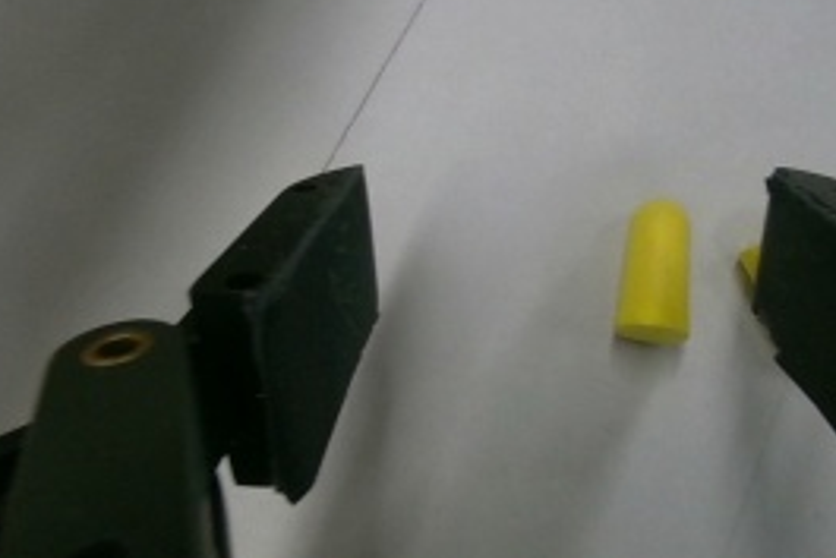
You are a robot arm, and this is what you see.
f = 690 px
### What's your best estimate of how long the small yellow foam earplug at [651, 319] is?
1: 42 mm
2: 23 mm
2

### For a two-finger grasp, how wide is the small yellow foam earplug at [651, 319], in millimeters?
11 mm

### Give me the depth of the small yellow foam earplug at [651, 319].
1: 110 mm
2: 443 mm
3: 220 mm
1

